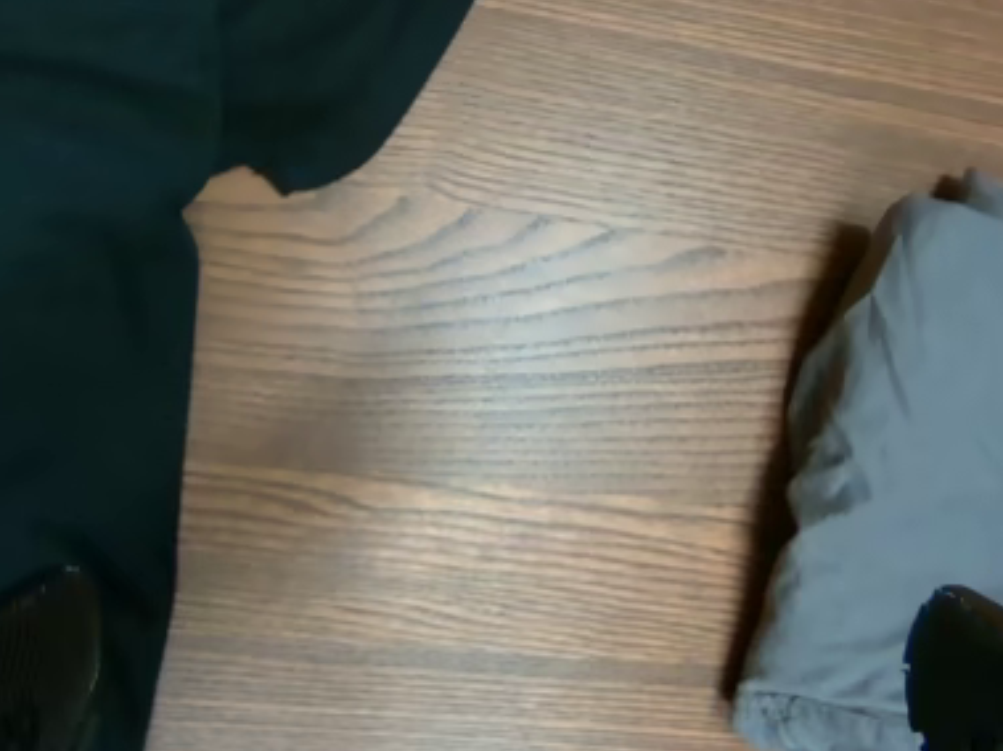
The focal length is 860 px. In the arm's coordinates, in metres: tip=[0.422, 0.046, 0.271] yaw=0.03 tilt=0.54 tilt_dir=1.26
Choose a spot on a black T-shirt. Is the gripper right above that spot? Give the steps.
Black T-shirt: at (30, 231)
Where the gripper would land: (378, 420)
Offset right in the picture ≈ -0.129 m
Offset up in the picture ≈ 0.072 m
Picture right, in the arm's axes = (cos(yaw), sin(yaw)) = (cos(0.03), sin(0.03)) = (1.000, 0.030)
Picture up, in the arm's axes = (-sin(yaw), cos(yaw)) = (-0.030, 1.000)
Move = offset right × picture right + offset up × picture up = -0.129 × (1.000, 0.030) + 0.072 × (-0.030, 1.000) = (-0.131, 0.068) m
Target = tip + move = (0.422, 0.046) + (-0.131, 0.068) = (0.291, 0.114) m
Length of the move = √((-0.131)² + 0.068²) = 0.148 m
Lined up (within 0.02 m)? 0.148 ≥ 0.02, so no
